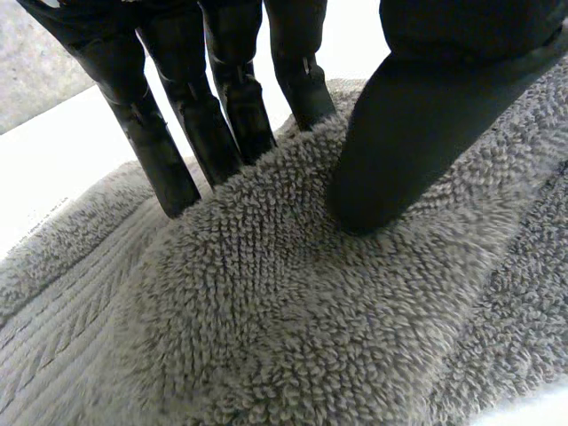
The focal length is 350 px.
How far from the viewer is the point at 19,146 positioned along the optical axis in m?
0.461

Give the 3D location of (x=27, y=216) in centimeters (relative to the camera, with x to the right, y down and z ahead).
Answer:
(-25.5, 0.0, 34.1)

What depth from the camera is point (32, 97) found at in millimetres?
525

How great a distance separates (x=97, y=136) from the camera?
44.8cm

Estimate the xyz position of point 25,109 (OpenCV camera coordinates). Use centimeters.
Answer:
(-39.1, -16.1, 52.0)

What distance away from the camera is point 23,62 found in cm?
50.8

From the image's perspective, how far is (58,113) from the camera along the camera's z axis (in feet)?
1.733

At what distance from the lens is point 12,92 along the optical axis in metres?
0.505

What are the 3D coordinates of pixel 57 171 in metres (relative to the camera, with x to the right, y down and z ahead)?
(-0.261, -0.051, 0.396)

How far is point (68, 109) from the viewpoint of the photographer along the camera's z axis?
53.0 cm

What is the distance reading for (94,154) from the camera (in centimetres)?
41.3

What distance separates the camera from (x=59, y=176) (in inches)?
15.33
